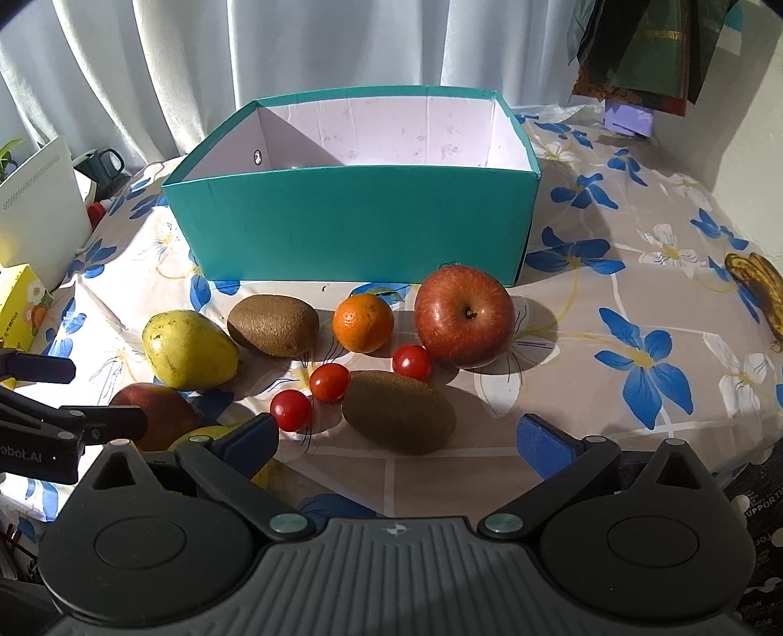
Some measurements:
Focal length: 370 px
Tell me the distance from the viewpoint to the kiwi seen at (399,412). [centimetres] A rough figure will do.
20 centimetres.
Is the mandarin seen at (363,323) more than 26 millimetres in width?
Yep.
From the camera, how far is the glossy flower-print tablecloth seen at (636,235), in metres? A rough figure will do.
0.34 metres.
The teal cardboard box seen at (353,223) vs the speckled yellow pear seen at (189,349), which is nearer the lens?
The speckled yellow pear.
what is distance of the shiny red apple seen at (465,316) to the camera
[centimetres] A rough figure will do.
22 centimetres.
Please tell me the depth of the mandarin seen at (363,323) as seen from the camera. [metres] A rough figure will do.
0.23 metres.
